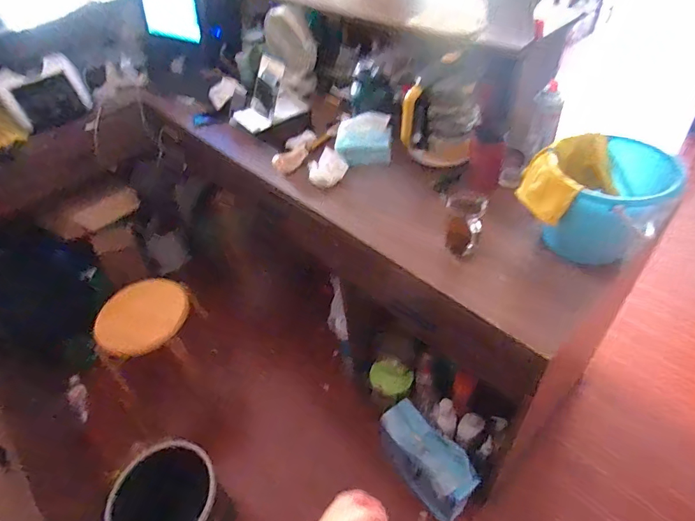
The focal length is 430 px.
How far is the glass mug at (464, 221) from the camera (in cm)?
84.8
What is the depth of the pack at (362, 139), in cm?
113.1
